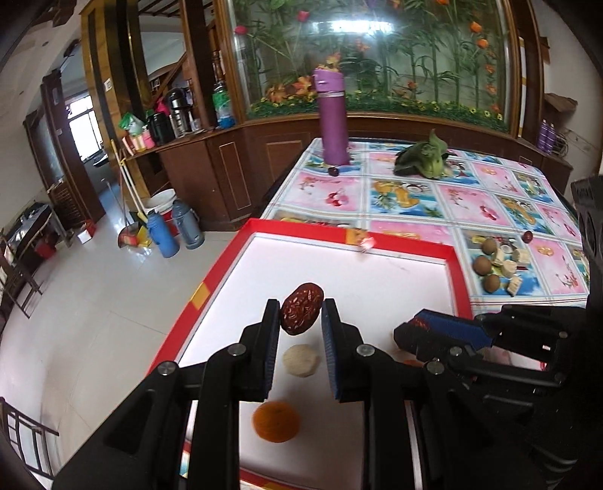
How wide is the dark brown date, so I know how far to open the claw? 1.8 cm
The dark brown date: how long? 2.9 cm
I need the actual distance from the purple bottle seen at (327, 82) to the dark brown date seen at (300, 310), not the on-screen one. 45.6 cm
